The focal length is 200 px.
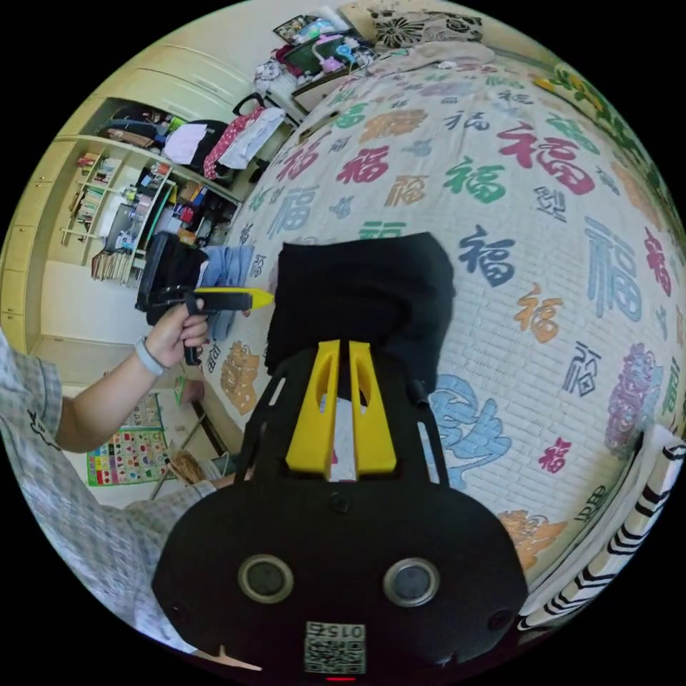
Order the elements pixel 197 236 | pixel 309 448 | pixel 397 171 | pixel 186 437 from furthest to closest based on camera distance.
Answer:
pixel 197 236
pixel 186 437
pixel 397 171
pixel 309 448

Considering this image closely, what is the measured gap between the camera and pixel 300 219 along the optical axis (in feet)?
1.217

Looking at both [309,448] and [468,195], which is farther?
[468,195]

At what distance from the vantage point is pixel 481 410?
187mm

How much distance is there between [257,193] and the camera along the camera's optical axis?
51.9 cm

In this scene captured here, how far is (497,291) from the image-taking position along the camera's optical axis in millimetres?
184

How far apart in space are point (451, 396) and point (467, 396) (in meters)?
0.018

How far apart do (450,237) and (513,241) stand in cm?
8.1

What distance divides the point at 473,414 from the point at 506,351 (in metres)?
0.079

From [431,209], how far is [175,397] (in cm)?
209.0

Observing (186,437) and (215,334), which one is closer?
(215,334)

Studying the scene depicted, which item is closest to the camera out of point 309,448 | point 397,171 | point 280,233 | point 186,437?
point 309,448

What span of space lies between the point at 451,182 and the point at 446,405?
308 mm

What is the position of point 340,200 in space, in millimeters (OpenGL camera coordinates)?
(-10, 274, -318)

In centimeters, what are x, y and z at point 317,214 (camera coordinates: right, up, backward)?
(-5.5, 26.3, -34.5)

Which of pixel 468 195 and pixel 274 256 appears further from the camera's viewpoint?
pixel 274 256

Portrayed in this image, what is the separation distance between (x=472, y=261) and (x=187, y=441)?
1871mm

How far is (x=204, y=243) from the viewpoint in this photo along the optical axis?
5.719 feet

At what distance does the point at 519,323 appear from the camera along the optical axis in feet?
0.560

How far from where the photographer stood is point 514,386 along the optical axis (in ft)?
0.560

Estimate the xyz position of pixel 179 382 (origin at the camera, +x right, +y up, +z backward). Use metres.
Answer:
(-1.412, -0.293, -1.351)

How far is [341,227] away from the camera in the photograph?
309mm

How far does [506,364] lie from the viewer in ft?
0.581
